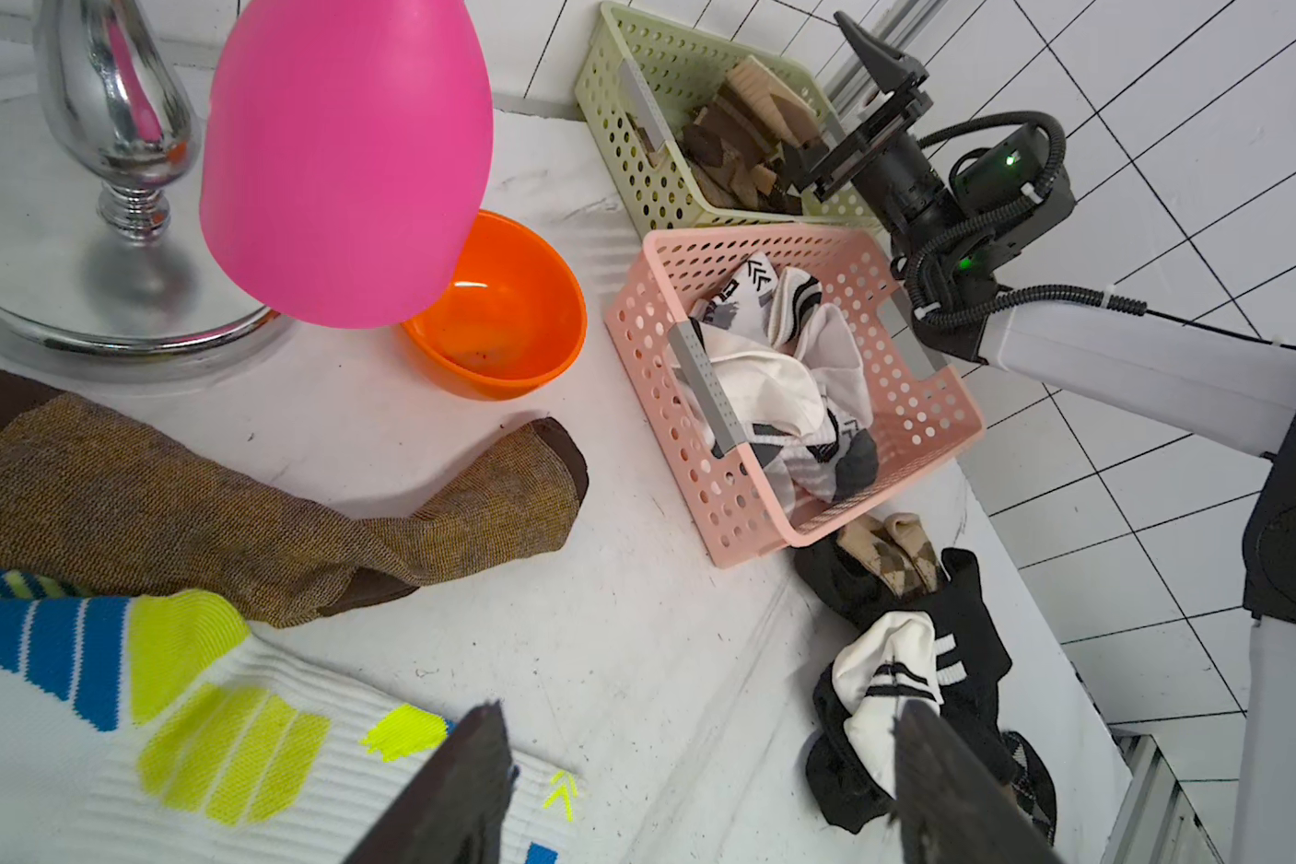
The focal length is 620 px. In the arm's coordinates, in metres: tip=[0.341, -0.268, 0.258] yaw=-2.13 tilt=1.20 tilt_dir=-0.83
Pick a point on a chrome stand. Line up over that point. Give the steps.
Chrome stand: at (80, 62)
Going straight down, the gripper lands at: (354, 821)
Gap right in the picture ≈ -0.176 m
Gap up in the picture ≈ 0.206 m
Picture right, in the arm's axes = (cos(yaw), sin(yaw)) = (cos(-2.13), sin(-2.13)) = (-0.531, -0.848)
Picture up, in the arm's axes = (-sin(yaw), cos(yaw)) = (0.848, -0.531)
Move = gap right × picture right + gap up × picture up = -0.176 × (-0.531, -0.848) + 0.206 × (0.848, -0.531) = (0.268, 0.040) m
New position = tip + move = (0.341, -0.268) + (0.268, 0.040) = (0.609, -0.228) m
Length of the move = √(0.268² + 0.040²) = 0.271 m
Lined up already (within 0.02 m)? 0.271 ≥ 0.02, so no
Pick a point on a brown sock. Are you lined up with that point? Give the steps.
Brown sock: at (195, 501)
Going straight down, the gripper lands at: (354, 821)
Gap right in the picture ≈ -0.093 m
Gap up in the picture ≈ 0.092 m
Picture right, in the arm's axes = (cos(yaw), sin(yaw)) = (cos(-2.13), sin(-2.13)) = (-0.531, -0.848)
Picture up, in the arm's axes = (-sin(yaw), cos(yaw)) = (0.848, -0.531)
Move = gap right × picture right + gap up × picture up = -0.093 × (-0.531, -0.848) + 0.092 × (0.848, -0.531) = (0.127, 0.030) m
New position = tip + move = (0.341, -0.268) + (0.127, 0.030) = (0.468, -0.238) m
Length of the move = √(0.127² + 0.030²) = 0.130 m
Lined up (within 0.02 m)? 0.130 ≥ 0.02, so no
